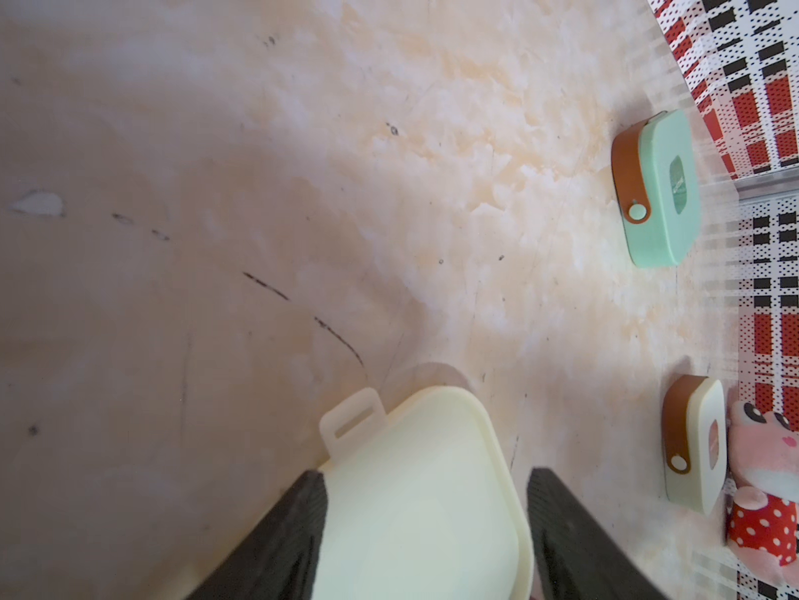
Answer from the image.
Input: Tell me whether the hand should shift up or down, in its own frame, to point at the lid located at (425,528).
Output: down
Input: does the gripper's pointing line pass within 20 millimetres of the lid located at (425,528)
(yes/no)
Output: No.
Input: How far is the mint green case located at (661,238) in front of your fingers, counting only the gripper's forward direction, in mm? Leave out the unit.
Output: 180
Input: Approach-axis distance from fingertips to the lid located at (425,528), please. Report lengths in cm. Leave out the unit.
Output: 1.7
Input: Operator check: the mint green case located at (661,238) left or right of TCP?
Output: right
